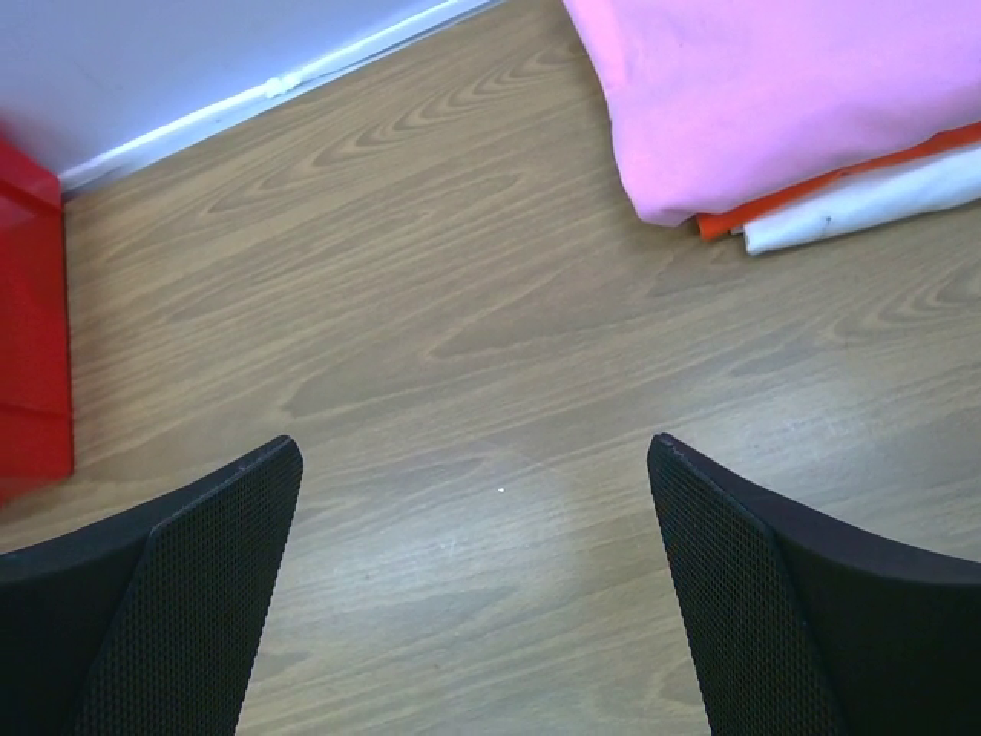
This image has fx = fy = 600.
Input: If the camera had to face away from the red bin at pixel <36, 379>, which way would it rotate, right or left?
Output: Right
Input: Should a rope on the red bin at pixel <36, 379> be pulled rightwards to centre it in the frame?
Output: Yes
